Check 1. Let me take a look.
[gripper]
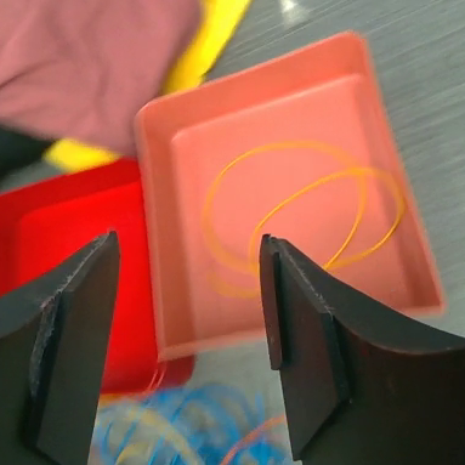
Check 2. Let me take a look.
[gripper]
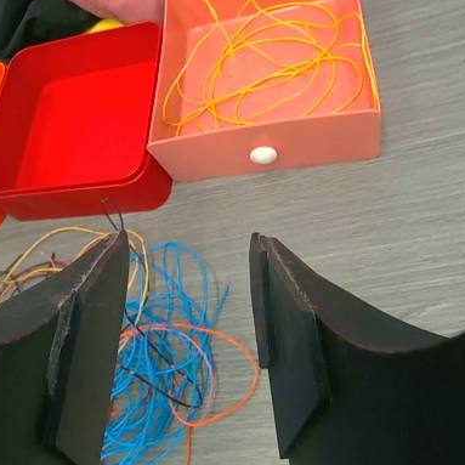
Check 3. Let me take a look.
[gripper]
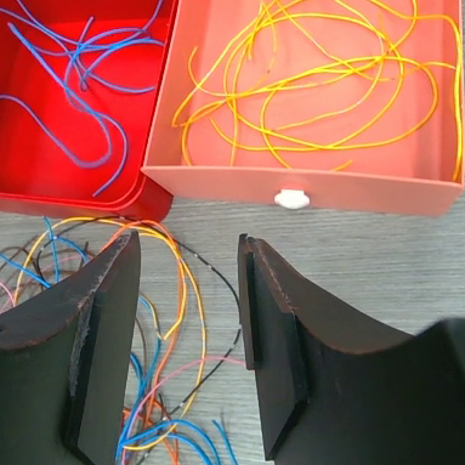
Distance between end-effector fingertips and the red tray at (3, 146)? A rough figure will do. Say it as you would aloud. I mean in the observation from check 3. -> thirty-two centimetres
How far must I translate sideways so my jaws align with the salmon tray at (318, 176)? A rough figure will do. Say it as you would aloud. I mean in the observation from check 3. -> right by seven centimetres
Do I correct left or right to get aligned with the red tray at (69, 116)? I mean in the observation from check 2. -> left
